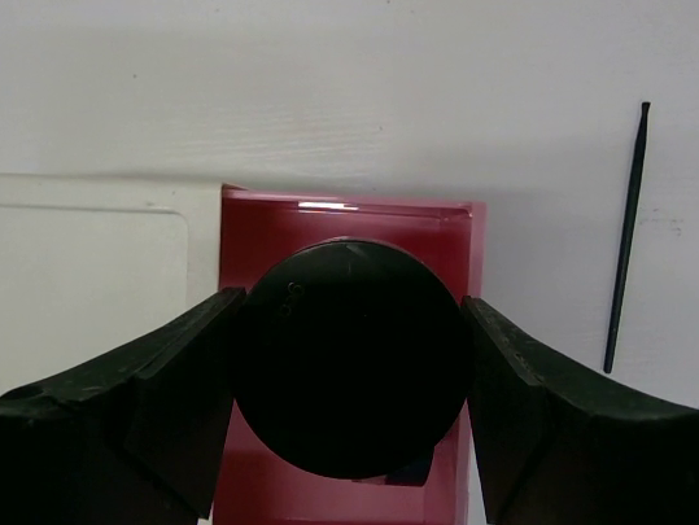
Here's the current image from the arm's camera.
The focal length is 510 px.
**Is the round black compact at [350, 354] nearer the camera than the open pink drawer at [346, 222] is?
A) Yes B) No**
A)

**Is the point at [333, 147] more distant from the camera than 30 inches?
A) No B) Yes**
A)

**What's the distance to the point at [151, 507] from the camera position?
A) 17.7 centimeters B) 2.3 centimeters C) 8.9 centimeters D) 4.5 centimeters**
C)

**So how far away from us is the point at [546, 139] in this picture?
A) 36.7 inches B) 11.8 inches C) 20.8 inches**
B)

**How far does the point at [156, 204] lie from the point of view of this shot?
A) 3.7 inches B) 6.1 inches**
B)

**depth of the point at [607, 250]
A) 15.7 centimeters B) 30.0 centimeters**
B)

